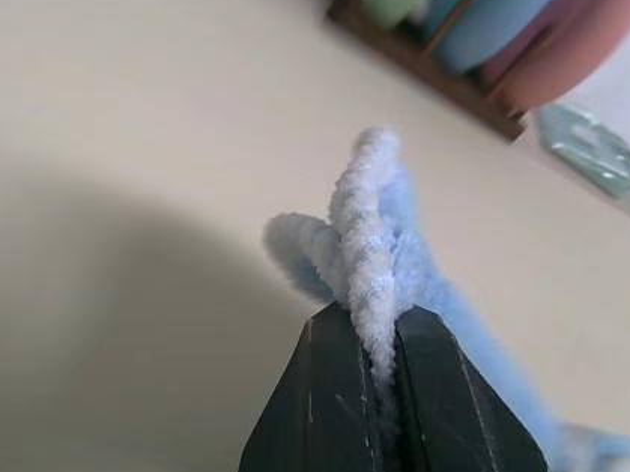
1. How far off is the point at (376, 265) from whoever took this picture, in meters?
Close to 0.084 meters.
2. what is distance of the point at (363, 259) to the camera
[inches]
Roughly 3.4 inches.
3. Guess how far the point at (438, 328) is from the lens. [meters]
Its depth is about 0.077 meters.
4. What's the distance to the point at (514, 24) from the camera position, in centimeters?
Roughly 42.5 centimeters from the viewpoint.
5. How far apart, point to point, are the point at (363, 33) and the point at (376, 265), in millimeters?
I get 408 millimeters.
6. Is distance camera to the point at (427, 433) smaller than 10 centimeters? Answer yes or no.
yes
